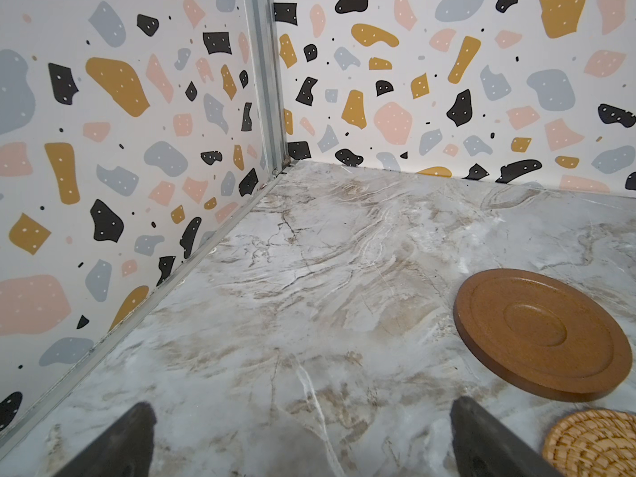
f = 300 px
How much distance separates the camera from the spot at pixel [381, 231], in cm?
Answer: 35.3 centimetres, roughly.
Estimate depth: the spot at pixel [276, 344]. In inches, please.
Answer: Approximately 9.4 inches.
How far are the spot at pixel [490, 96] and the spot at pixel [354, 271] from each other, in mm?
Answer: My estimate is 307 millimetres.
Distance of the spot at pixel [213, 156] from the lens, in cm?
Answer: That's 42.7 centimetres.
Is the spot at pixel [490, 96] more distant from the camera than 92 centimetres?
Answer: No.
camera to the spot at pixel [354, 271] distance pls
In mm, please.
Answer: 303 millimetres.
